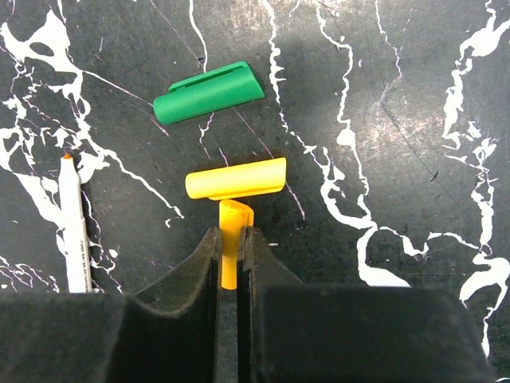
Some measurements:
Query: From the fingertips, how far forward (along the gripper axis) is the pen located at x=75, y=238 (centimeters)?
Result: 0.6 centimeters.
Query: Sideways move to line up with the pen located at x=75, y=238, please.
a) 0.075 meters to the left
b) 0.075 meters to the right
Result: a
